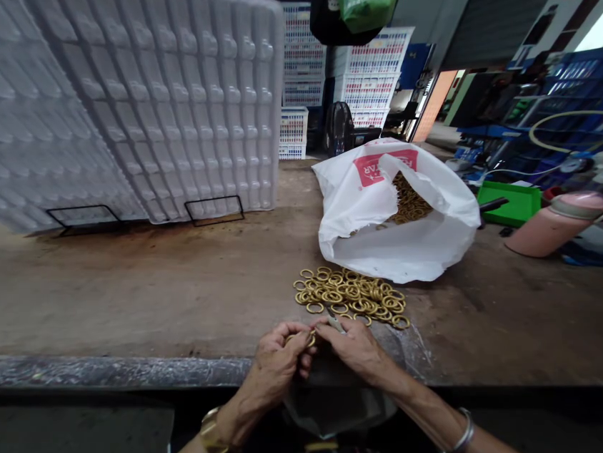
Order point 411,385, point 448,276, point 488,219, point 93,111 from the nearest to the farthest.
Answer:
point 411,385 < point 93,111 < point 448,276 < point 488,219

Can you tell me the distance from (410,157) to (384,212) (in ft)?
0.744

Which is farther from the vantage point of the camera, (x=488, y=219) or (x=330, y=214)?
(x=488, y=219)

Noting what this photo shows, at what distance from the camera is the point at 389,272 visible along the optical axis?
469 millimetres

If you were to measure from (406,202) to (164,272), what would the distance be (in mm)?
730

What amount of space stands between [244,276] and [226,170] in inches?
13.98

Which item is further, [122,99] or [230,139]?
[230,139]

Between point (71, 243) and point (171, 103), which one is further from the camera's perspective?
point (71, 243)

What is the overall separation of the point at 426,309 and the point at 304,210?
18.19 inches

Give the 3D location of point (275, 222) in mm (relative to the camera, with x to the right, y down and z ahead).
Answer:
(-78, -15, 651)

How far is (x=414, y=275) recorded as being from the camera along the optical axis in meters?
0.461

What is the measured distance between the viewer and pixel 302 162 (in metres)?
1.159

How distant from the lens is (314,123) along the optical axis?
3435 millimetres

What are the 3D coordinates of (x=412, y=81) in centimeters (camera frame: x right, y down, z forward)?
(145.0, -252.9, 310.1)

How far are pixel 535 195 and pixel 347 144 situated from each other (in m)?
0.873

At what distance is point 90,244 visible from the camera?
542 millimetres

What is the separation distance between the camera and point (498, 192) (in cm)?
77.0

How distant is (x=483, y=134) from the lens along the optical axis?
0.791m

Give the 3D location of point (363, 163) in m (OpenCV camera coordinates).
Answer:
(0.156, -0.211, 0.584)

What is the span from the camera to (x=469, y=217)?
479 mm

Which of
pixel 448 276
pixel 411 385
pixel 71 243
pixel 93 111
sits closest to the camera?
pixel 411 385

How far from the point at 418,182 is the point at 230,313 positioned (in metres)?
0.486

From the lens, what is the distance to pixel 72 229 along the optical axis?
1.953 feet
